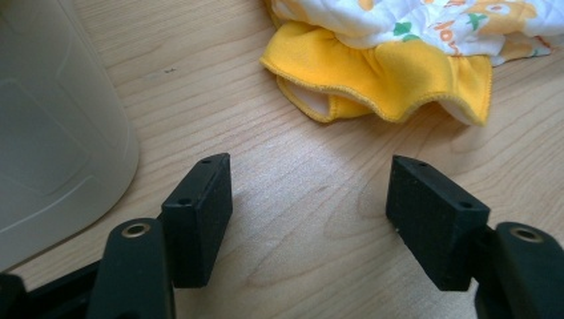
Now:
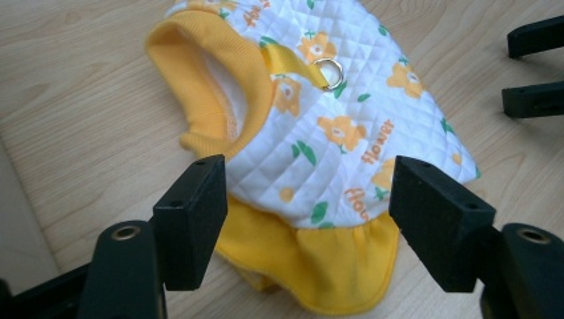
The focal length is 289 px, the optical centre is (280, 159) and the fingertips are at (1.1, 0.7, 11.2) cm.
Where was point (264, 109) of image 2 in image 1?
out of view
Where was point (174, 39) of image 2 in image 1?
out of view
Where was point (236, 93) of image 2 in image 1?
out of view
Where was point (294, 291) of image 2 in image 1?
[373, 103]
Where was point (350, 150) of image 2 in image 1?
[429, 3]
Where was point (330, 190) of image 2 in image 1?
[413, 16]
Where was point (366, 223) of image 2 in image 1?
[455, 56]
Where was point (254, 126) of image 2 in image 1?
out of view
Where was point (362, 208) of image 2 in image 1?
[451, 38]
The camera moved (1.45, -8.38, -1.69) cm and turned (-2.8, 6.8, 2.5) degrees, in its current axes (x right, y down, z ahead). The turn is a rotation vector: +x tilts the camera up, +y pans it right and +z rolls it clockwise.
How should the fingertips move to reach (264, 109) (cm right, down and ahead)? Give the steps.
In image 1: out of view, so can't triangulate
Estimated depth ≈ 14.0 cm
Right of the camera = (x - centre x) × depth / focal length = (264 - 280) × 14.0 / 289 = -0.8 cm
Down from the camera = (y - centre y) × depth / focal length = (109 - 159) × 14.0 / 289 = -2.4 cm
Offset = (right, down, depth) - fingertips = (-0.8, -2.4, 14.0) - (1.1, 0.7, 11.2) = (-1.9, -3.1, 2.8) cm
Would the fingertips close on that exact spot? no
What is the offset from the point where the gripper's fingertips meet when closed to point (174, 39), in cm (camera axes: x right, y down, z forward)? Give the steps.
In image 1: out of view, so can't triangulate
Estimated depth ≈ 17.2 cm
Right of the camera = (x - centre x) × depth / focal length = (174 - 280) × 17.2 / 289 = -6.3 cm
Down from the camera = (y - centre y) × depth / focal length = (39 - 159) × 17.2 / 289 = -7.1 cm
Offset = (right, down, depth) - fingertips = (-6.3, -7.1, 17.2) - (1.1, 0.7, 11.2) = (-7.4, -7.8, 6.0) cm
Would the fingertips close on that exact spot? no
